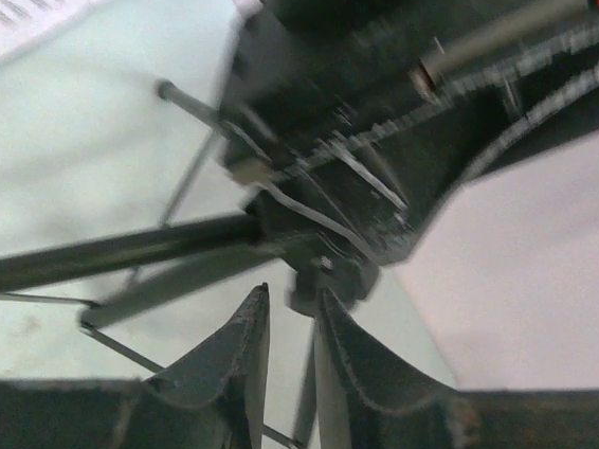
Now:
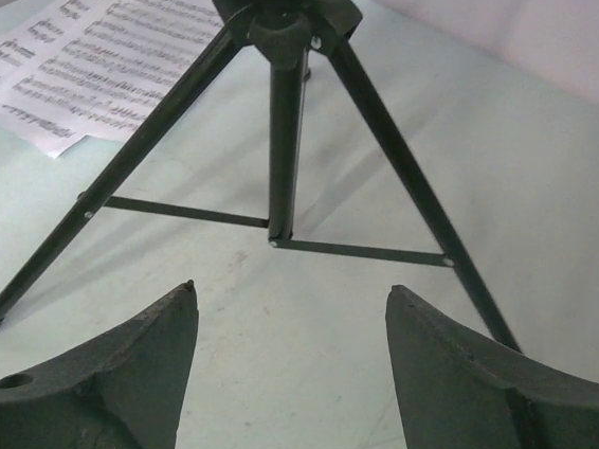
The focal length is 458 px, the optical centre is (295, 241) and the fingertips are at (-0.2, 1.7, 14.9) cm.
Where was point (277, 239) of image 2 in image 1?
[90, 328]
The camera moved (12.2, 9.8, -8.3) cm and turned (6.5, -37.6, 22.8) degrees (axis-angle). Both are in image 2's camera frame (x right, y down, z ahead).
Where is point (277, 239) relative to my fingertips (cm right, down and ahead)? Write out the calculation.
Match in image 1: (90, 328)
Lens distortion: small
Without the rotation = (90, 328) rotated by (-6.5, 37.6, -22.8) degrees = (456, 392)
Disparity in x = 456 - 277 = 179 px
Pixels from centre = 456 - 295 = 161 px
Depth = (focal length * move right - pixels from centre * move ahead) / disparity = (458 * 12.2 - 161 * (-8.3)) / 179 = (5587.6 - (-1336.3)) / 179 = 6923.9 / 179 = 38.7 cm
Right of the camera = (x - centre x) * depth / focal length = (277 - 295) * 38.7 / 458 = -1.5 cm
Down from the camera = (y - centre y) * depth / focal length = (239 - 241) * 38.7 / 458 = -0.2 cm
Offset = (right, down, depth) - fingertips = (-1.5, -0.2, 38.7) - (-0.2, 1.7, 14.9) = (-1.3, -1.9, 23.8) cm
If I closed now, would that point be between the fingertips? no
